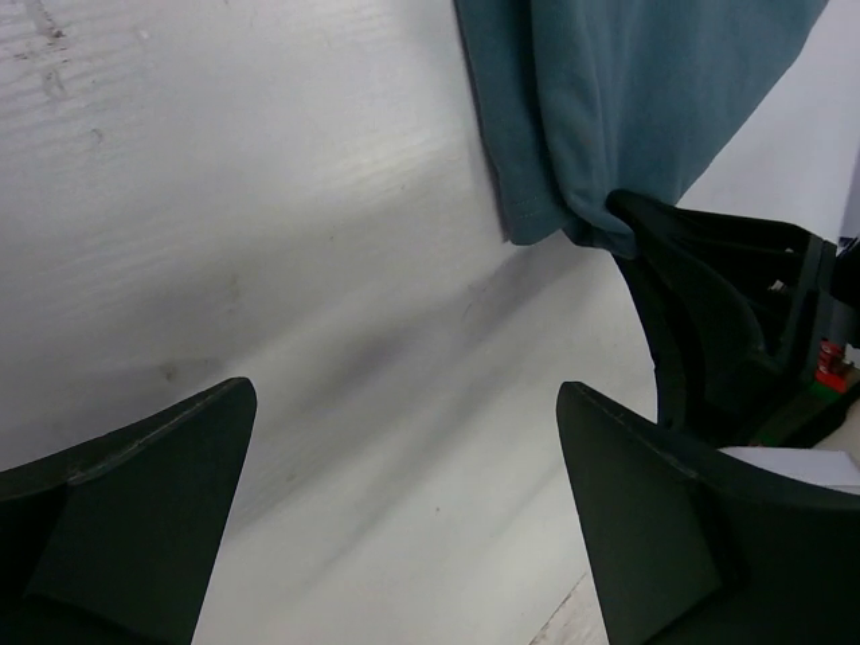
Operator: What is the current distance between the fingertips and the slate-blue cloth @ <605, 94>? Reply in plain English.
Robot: From the end effector fingertips to the slate-blue cloth @ <605, 94> it is 14.9 centimetres.
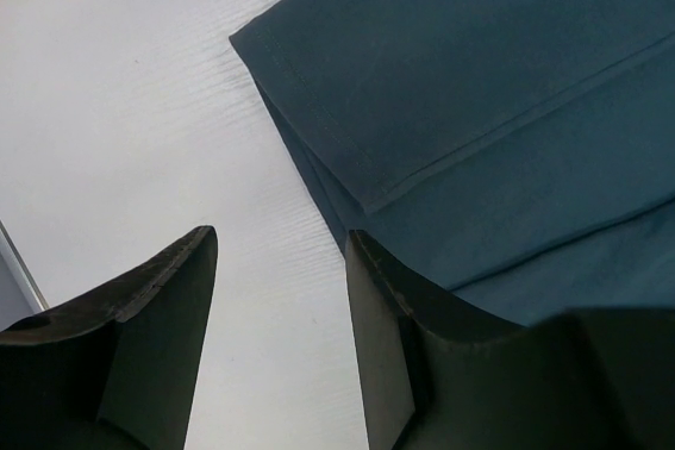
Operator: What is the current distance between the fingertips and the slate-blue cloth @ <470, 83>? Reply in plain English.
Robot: From the end effector fingertips to the slate-blue cloth @ <470, 83> it is 15.5 centimetres.
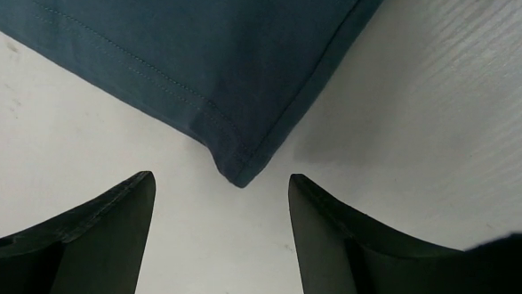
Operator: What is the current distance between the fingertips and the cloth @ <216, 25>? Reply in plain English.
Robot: From the end effector fingertips to the cloth @ <216, 25> it is 6.3 centimetres.
